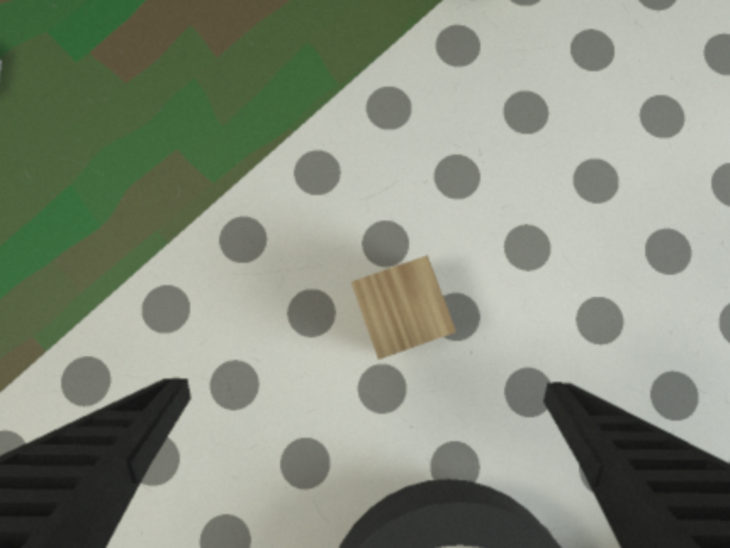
1. Find the real distance, not the image one, between the cube at (403, 307) and point (34, 251). Answer in centimetres. Return JSON.
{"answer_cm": 17.0}
2. which one is more distant point (425, 5) or the cube at (403, 307)
Return JSON.
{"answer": "point (425, 5)"}
3. Say the depth of point (561, 148). Answer in centimetres. Return JSON.
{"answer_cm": 19.8}
4. what depth is point (516, 53) at
Answer in centimetres. Return JSON.
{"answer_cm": 20.4}
5. Roughly how far is point (182, 275) from point (241, 75) in the actual scene (centimetres)? Return JSON.
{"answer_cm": 9.9}
6. please estimate depth for point (241, 75)
Answer in centimetres. Return JSON.
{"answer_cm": 20.5}
7. What's the camera depth reading for point (34, 251) (centimetres)? Return JSON.
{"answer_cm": 19.7}
